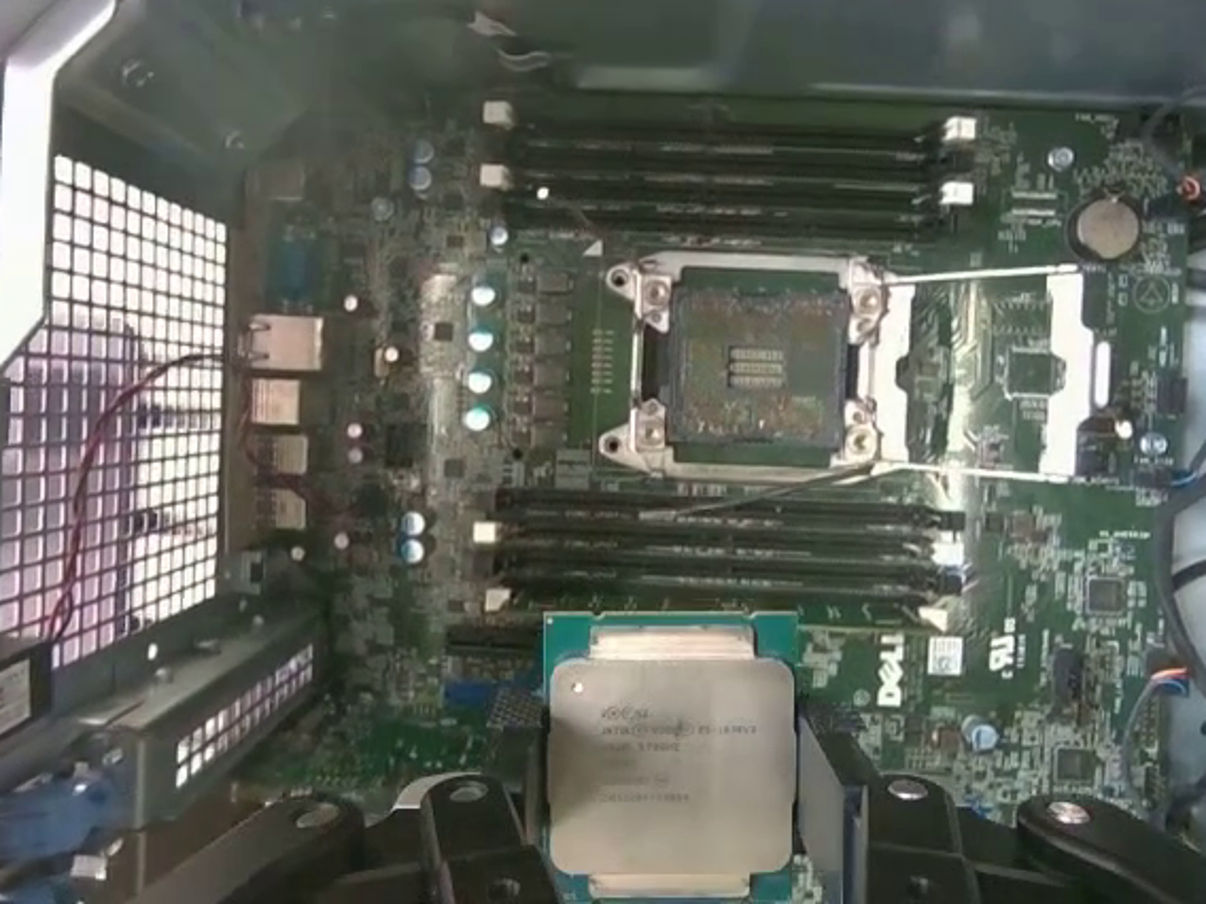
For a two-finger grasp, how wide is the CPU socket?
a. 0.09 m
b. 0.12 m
a
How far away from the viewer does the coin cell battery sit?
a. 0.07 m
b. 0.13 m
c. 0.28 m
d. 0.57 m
c
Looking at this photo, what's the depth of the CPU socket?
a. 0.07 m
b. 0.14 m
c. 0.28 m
c
